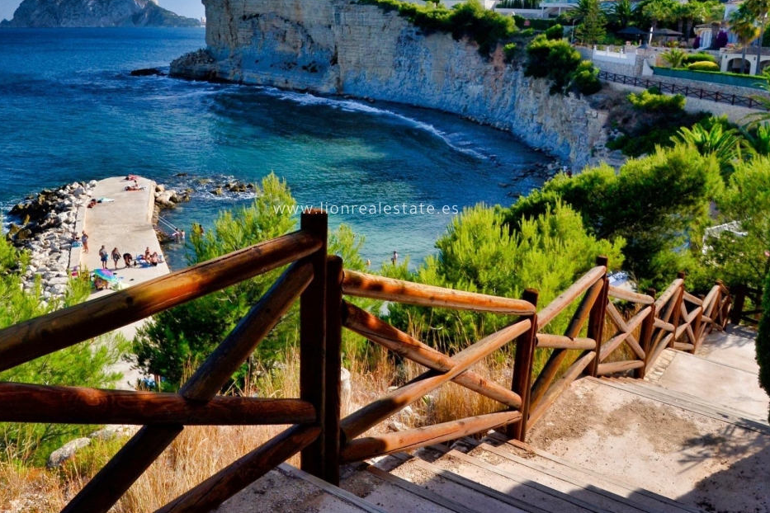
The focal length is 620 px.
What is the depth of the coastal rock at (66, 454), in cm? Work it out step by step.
Edges: (47, 466), (90, 438)
True size: about 35.7 cm
Size in the image = sqrt((90 - 47)^2 + (466 - 438)^2) = 51 px
Depth = focal length * true size / size in the image = 620 * 35.7 / 51 = 434.0 cm
